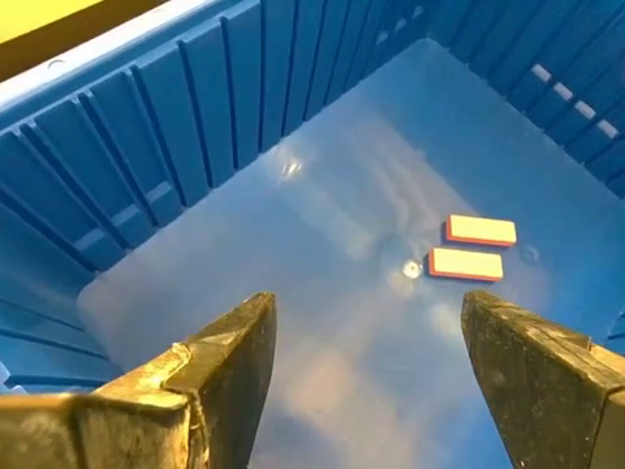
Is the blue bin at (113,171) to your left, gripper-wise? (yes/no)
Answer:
yes
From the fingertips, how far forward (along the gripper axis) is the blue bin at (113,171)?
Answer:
approximately 15.4 centimetres
